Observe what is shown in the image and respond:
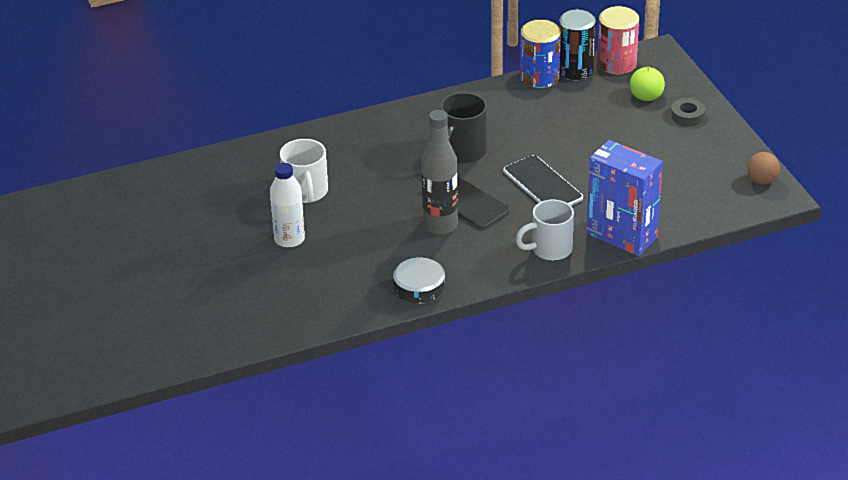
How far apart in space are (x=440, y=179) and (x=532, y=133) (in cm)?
35.1

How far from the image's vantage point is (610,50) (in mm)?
3693

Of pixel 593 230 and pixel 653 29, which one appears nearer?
pixel 593 230

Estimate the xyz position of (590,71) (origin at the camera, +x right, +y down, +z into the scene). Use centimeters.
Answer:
(31.3, -31.7, 371.2)

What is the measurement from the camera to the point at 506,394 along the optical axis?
4.370m

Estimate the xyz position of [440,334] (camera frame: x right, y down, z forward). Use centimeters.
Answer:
(3.8, 21.7, 452.4)

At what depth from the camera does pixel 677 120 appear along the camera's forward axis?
141.82 inches

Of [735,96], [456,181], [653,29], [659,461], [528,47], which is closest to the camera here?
[456,181]

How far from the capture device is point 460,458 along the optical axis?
4223mm

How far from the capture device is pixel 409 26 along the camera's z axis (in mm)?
5500

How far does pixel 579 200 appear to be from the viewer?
3432 millimetres

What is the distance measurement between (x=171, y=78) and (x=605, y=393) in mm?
1644

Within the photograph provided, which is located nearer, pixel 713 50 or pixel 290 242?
pixel 290 242

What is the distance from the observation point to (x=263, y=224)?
3.407 m

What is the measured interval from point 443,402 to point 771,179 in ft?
3.843

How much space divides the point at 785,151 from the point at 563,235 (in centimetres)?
188.2

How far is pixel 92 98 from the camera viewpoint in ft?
17.275

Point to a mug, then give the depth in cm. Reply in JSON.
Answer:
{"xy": [466, 125], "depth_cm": 347.5}
